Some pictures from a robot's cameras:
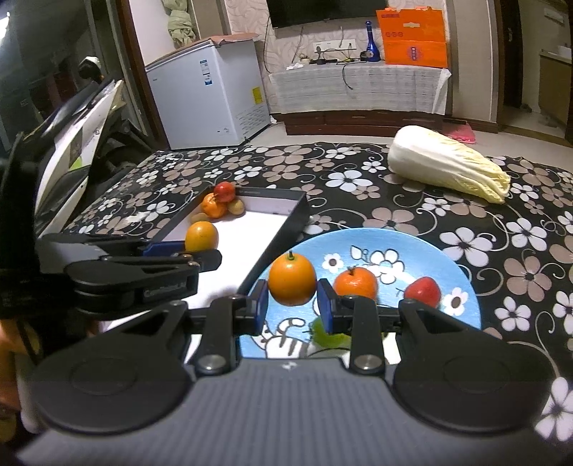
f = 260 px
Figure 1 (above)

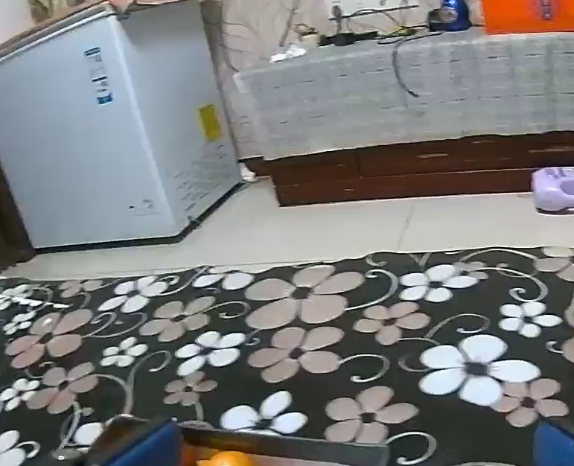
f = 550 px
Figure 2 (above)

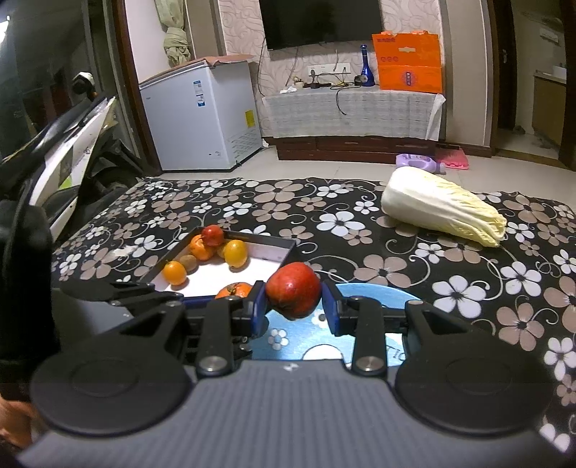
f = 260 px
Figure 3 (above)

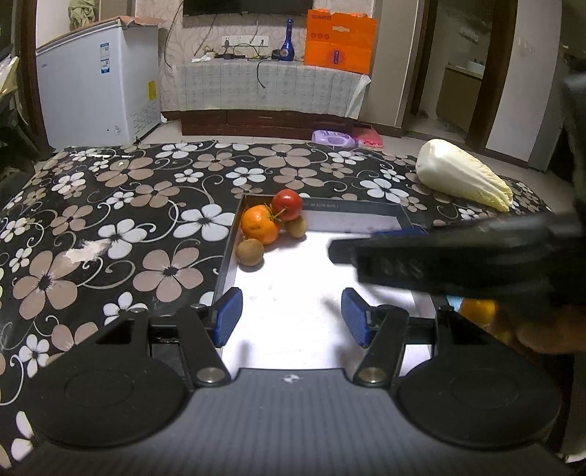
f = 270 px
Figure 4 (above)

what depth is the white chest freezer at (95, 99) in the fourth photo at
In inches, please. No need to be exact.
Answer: 49 in
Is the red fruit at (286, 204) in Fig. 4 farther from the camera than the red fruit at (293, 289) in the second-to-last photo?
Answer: Yes
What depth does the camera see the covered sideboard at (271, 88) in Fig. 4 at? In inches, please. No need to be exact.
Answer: 60 in
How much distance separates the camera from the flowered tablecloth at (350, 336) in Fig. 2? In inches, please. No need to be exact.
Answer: 16 in
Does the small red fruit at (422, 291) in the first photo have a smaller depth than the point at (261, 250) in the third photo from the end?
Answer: Yes
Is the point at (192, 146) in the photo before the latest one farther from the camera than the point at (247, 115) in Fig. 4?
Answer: Yes
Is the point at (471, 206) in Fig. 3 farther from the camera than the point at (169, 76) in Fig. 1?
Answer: No
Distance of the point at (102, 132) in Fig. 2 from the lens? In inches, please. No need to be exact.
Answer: 73 in
